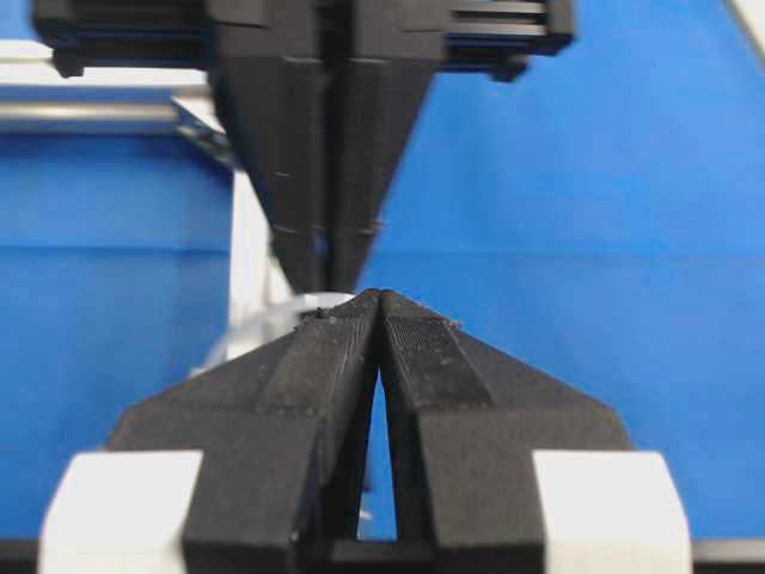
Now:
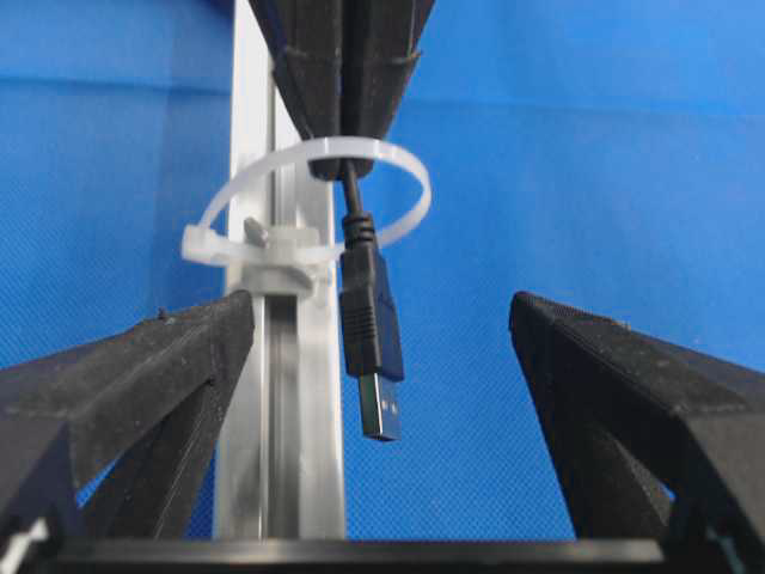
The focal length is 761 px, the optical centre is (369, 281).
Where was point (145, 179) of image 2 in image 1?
[158, 329]
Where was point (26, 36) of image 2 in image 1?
[60, 210]
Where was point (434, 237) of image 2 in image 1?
hidden
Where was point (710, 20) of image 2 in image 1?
[649, 174]
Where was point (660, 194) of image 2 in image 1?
[609, 326]
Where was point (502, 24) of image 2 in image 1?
[467, 185]
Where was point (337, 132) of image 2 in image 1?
[318, 288]
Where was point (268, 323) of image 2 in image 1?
hidden
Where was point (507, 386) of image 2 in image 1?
hidden
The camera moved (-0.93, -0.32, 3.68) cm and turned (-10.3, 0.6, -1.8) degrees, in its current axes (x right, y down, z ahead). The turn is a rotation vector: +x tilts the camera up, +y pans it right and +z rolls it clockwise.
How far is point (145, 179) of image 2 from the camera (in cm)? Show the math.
In image 1: (158, 329)
Lens distortion: small
Corrected for the turn = (158, 329) rotated by (10.3, -0.6, 1.8) degrees = (149, 185)
Shift in y = 185 - 179 = 6 px, too small to triangulate
Depth by eye ≈ 24.5 cm
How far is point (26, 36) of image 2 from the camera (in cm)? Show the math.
In image 1: (60, 210)
Lens distortion: small
Corrected for the turn = (60, 210) rotated by (10.3, -0.6, 1.8) degrees = (44, 57)
Shift in y = 57 - 36 = 21 px
Pixels from centre = 57 - 281 = -224 px
Depth = (focal length × move down - pixels from centre × move ahead) / shift = (761 × (-0.32) - (-224) × 3.68) / 21 = (-243.52 - (-824.32)) / 21 = 580.8 / 21 = 27.7 cm
